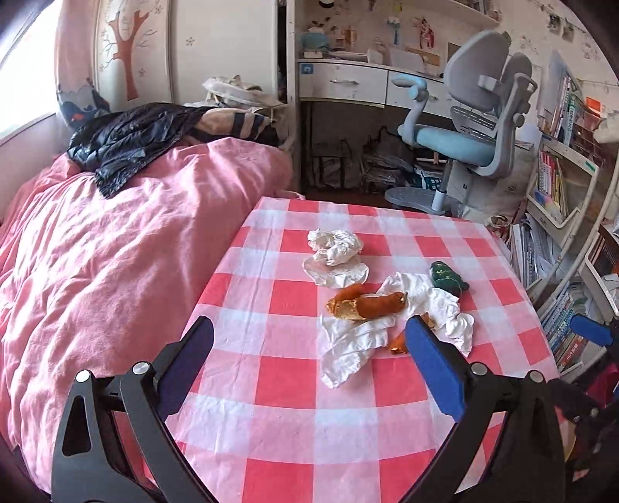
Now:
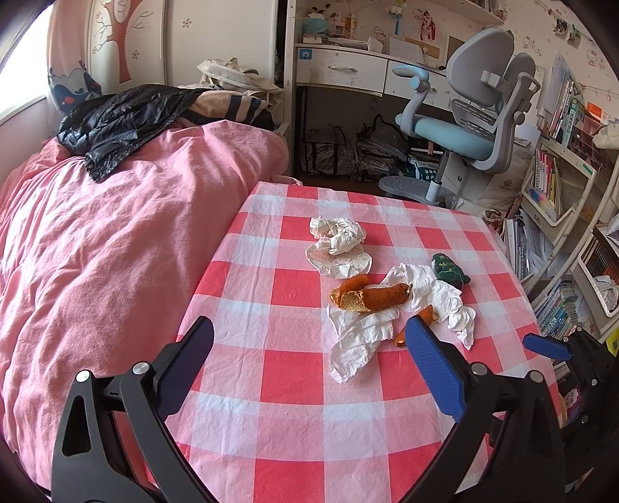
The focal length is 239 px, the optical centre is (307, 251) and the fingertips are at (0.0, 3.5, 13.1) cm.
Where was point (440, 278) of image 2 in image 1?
[437, 285]
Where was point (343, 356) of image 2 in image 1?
[335, 362]
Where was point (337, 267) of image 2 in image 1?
[333, 277]
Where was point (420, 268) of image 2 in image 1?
[417, 276]
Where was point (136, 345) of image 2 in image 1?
[141, 349]
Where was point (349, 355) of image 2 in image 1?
[341, 362]
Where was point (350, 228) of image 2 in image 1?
[347, 240]
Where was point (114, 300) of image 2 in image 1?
[121, 307]
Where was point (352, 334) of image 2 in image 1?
[345, 342]
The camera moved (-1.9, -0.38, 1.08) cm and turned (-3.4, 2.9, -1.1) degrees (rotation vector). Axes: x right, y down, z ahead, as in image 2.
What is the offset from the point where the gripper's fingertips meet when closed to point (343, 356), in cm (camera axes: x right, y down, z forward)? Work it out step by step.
In image 1: (335, 362)
Lens distortion: small
Corrected for the turn = (335, 362) rotated by (3.4, -2.9, 1.1) degrees = (320, 345)
Disparity in x = 320 - 343 = -23 px
Pixels from centre = 320 - 307 = 13 px
Depth = (focal length * move right - pixels from centre * move ahead) / disparity = (239 * (-1.9) - 13 * 1.08) / (-23) = (-454.1 - 14.04) / (-23) = -468.14 / (-23) = 20.4 cm
Right of the camera ≈ 3.3 cm
Down from the camera ≈ 9.6 cm
From the fingertips = (right, down, depth) - fingertips = (3.3, 9.6, 20.4) - (0.0, 3.5, 13.1) = (3.3, 6.1, 7.3) cm
Between the fingers? no
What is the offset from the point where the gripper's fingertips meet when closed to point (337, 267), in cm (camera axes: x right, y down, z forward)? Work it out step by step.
In image 1: (333, 277)
Lens distortion: small
Corrected for the turn = (333, 277) rotated by (3.4, -2.9, 1.1) degrees = (320, 263)
Disparity in x = 320 - 337 = -17 px
Pixels from centre = 320 - 307 = 13 px
Depth = (focal length * move right - pixels from centre * move ahead) / disparity = (239 * (-1.9) - 13 * 1.08) / (-17) = (-454.1 - 14.04) / (-17) = -468.14 / (-17) = 27.5 cm
Right of the camera = (x - centre x) * depth / focal length = (337 - 307) * 27.5 / 239 = 3.5 cm
Down from the camera = (y - centre y) * depth / focal length = (267 - 251) * 27.5 / 239 = 1.8 cm
From the fingertips = (right, down, depth) - fingertips = (3.5, 1.8, 27.5) - (0.0, 3.5, 13.1) = (3.5, -1.7, 14.4) cm
Between the fingers? no
